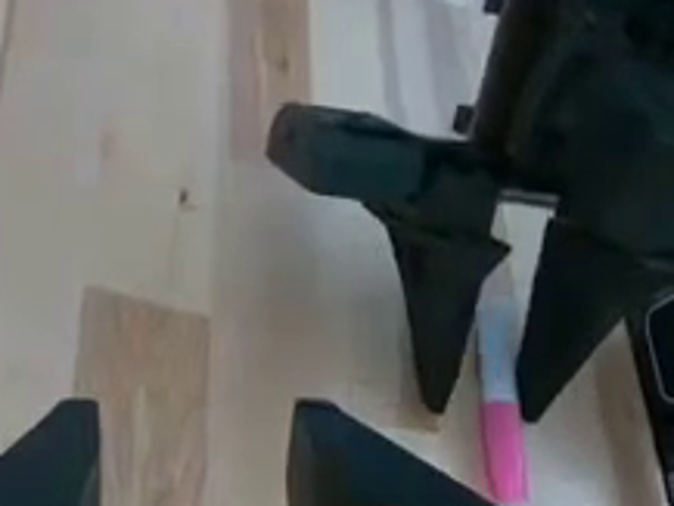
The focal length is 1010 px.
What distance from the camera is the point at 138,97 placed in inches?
15.27

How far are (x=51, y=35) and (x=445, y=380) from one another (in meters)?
0.197

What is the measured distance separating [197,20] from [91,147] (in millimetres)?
93

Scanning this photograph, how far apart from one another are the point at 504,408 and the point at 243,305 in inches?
3.93

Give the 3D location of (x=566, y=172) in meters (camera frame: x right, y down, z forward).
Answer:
(0.063, -0.023, 0.310)

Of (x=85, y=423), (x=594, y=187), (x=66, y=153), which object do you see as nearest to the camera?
(x=85, y=423)

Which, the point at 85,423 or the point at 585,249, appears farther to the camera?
the point at 585,249

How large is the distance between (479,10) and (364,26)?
3.07 inches

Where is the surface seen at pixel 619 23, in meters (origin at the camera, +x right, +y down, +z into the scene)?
(0.075, -0.063, 0.302)

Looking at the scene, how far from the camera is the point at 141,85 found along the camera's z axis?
39.2 cm

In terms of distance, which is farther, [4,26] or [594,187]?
[4,26]

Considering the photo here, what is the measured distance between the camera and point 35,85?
36.6cm

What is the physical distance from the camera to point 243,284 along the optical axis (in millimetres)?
364

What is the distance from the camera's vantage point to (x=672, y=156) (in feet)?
0.919

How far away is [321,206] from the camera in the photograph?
0.403 meters

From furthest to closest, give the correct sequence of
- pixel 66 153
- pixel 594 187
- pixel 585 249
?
pixel 66 153, pixel 585 249, pixel 594 187

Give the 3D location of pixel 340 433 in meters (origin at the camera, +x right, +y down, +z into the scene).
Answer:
(0.000, 0.017, 0.098)

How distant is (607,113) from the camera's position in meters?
0.295

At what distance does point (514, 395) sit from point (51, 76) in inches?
8.14

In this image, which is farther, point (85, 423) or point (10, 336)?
point (10, 336)

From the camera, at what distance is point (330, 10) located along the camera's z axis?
0.473 meters

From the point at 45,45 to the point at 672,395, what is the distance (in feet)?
0.903

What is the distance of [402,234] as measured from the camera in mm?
344
